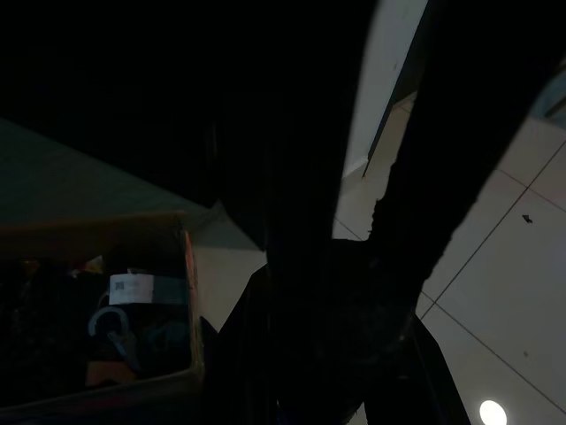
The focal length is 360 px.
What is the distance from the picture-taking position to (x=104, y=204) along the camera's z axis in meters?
0.88

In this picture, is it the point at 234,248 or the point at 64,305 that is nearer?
the point at 64,305

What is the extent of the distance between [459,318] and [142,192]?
0.82m

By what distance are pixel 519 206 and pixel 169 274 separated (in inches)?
36.13

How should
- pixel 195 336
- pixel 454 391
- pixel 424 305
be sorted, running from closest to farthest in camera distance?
pixel 454 391 → pixel 195 336 → pixel 424 305

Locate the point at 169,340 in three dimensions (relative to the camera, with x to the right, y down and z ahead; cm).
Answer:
(-20.0, 23.5, 62.7)

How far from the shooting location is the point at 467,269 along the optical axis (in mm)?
864

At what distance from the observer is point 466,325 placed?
792 millimetres

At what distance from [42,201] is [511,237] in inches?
45.96

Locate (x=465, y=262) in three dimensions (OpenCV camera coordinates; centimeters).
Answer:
(44.9, 13.7, 87.4)

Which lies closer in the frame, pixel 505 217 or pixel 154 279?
pixel 154 279

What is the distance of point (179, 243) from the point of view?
0.72 m

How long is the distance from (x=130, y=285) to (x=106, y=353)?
117mm

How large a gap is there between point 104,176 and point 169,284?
0.41 meters

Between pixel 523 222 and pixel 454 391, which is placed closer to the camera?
pixel 454 391

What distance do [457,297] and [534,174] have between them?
49.0cm

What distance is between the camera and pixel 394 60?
2.543ft

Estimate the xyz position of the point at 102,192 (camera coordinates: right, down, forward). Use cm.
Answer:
(-45.5, -3.6, 89.5)

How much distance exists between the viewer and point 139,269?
2.259 ft

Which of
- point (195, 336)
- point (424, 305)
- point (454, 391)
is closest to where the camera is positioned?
point (454, 391)

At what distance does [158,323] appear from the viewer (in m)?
0.65

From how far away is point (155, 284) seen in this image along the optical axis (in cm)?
67.3

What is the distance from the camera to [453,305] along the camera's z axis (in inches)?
32.20
